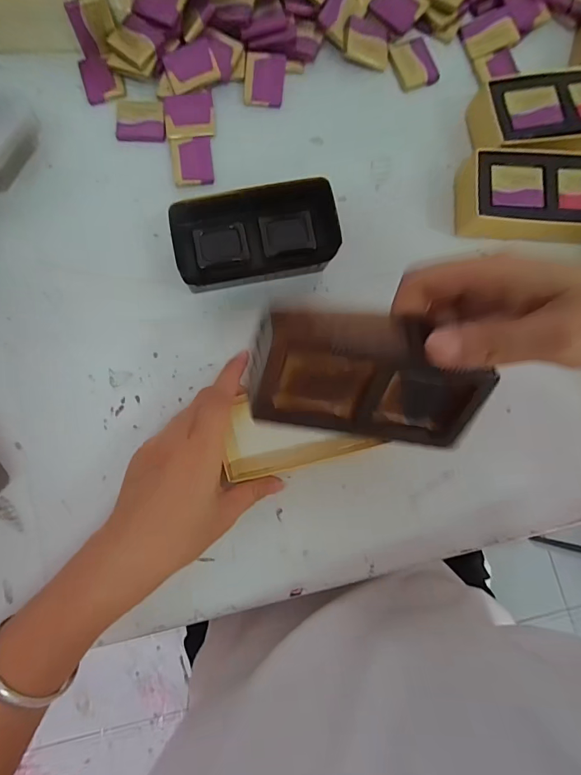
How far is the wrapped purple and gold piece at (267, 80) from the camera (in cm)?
33.1
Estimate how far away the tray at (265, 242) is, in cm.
30.1
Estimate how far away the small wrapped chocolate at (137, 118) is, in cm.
32.7
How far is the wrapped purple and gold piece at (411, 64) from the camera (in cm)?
33.6
